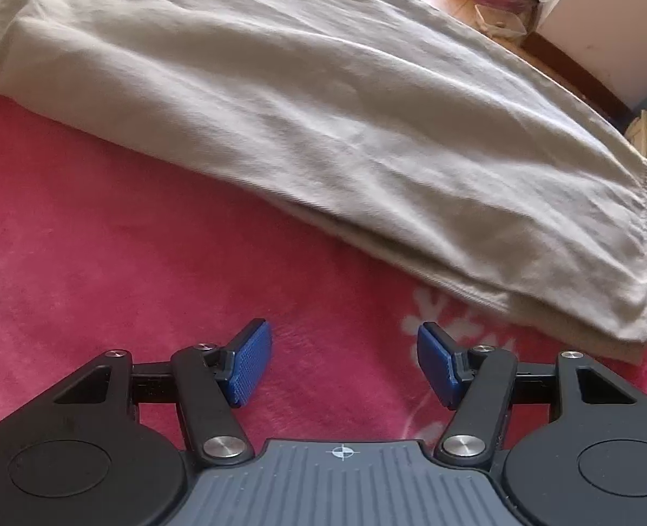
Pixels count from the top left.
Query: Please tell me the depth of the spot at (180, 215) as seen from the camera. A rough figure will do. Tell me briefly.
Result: Roughly 0.19m from the viewpoint.
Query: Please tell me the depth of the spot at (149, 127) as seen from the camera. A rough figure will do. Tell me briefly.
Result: Roughly 0.17m from the viewpoint.
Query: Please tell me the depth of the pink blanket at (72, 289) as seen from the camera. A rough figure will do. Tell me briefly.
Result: Roughly 0.17m from the viewpoint.
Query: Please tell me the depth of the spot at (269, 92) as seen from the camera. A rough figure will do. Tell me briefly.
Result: Roughly 0.19m from the viewpoint.
